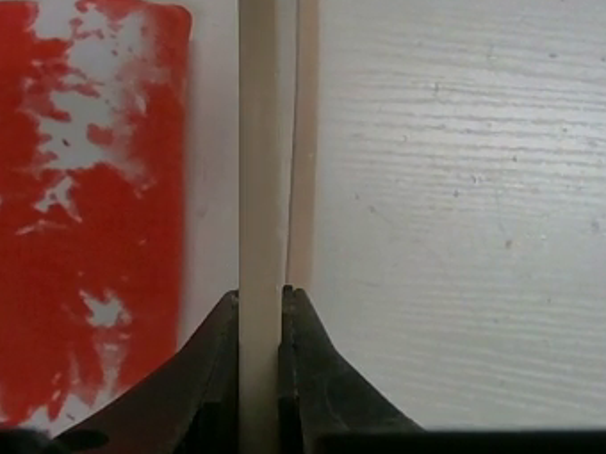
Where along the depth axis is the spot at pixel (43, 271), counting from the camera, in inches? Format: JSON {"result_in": 9.3}
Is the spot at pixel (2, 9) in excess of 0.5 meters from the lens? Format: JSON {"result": false}
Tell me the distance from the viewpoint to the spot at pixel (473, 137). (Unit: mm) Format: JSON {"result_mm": 260}
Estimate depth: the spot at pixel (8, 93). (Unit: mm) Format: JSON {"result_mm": 234}
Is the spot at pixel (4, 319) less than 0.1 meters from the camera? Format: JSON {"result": false}
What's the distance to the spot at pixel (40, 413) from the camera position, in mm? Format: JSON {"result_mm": 242}
